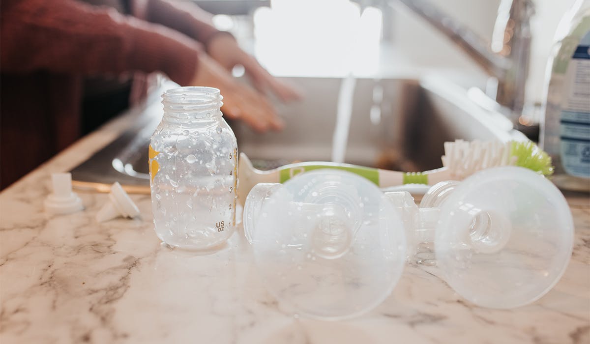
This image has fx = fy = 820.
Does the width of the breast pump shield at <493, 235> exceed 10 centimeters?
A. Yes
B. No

B.

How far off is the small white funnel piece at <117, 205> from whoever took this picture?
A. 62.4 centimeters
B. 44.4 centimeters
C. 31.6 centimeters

A.

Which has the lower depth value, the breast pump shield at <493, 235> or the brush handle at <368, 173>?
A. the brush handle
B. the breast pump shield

B.

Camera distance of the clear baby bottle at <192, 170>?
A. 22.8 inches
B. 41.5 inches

A.

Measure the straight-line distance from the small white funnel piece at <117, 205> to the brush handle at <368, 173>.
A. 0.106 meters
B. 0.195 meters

B.

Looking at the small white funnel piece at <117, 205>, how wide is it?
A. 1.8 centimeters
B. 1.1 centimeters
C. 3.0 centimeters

C.

